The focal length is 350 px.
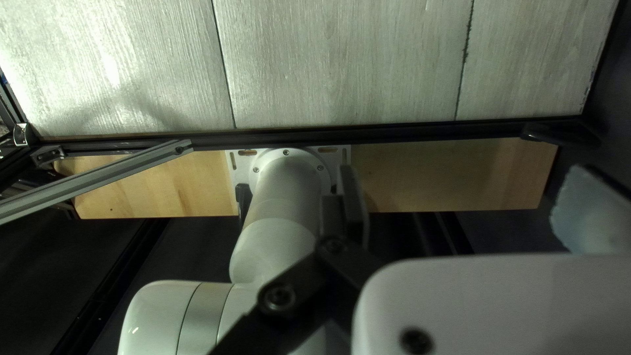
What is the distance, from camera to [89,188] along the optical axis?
433 mm

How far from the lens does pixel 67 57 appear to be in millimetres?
470

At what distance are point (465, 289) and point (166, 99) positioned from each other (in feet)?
1.625

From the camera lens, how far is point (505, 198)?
53.7 cm

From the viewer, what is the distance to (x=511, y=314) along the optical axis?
0.227 feet

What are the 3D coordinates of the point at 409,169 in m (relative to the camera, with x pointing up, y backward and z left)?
(0.010, -0.521, -0.147)

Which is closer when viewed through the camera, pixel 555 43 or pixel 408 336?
pixel 408 336

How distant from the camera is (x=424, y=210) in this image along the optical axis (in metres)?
0.562

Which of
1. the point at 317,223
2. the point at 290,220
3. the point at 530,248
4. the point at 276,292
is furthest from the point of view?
the point at 530,248

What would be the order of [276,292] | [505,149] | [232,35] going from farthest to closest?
[505,149] > [232,35] > [276,292]

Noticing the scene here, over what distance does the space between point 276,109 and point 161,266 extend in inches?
23.02

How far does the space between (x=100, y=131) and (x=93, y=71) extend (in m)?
0.092

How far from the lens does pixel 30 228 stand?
2.951ft

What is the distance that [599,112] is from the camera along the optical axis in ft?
1.457

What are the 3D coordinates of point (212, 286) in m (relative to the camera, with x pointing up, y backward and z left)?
(-0.097, -0.310, 0.086)

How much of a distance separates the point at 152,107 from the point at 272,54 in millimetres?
194

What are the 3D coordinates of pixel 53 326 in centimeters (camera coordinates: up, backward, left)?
(-31.0, -72.2, 52.8)

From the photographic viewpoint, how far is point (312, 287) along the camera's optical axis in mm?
100

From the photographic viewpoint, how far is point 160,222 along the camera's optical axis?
96.9 centimetres

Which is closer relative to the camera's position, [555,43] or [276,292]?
[276,292]

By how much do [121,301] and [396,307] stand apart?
0.882 meters

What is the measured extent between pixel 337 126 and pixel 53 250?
804 mm

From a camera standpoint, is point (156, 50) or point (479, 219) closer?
point (156, 50)
